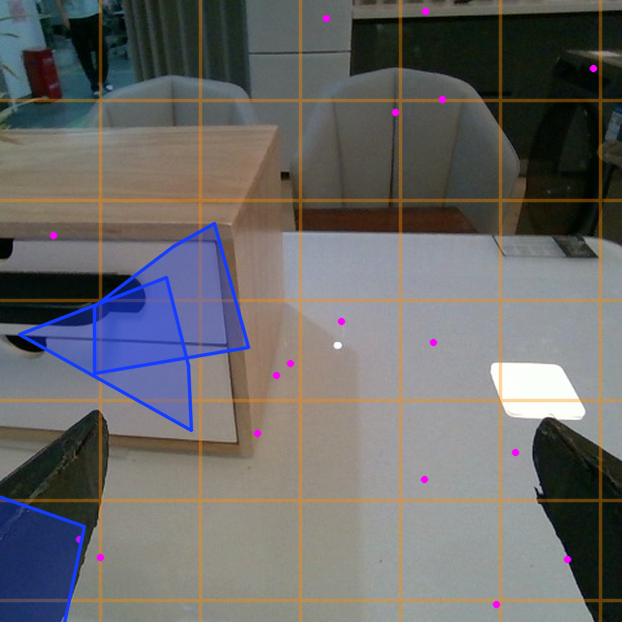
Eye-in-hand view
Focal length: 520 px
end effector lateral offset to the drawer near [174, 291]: Left: 7.9 cm
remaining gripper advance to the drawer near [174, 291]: 23.6 cm
